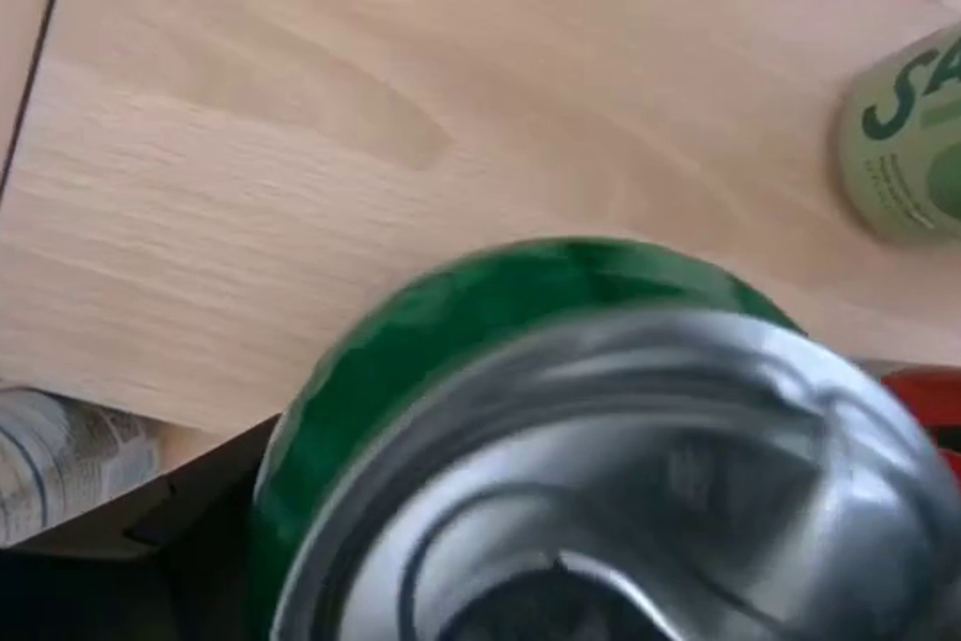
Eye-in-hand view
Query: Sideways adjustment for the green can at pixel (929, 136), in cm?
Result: right 11.7 centimeters
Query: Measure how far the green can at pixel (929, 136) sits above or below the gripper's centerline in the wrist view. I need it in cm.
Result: up 4.9 centimeters
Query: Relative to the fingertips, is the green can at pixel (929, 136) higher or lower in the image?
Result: higher
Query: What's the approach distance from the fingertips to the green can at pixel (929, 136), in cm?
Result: approx. 6.5 centimeters
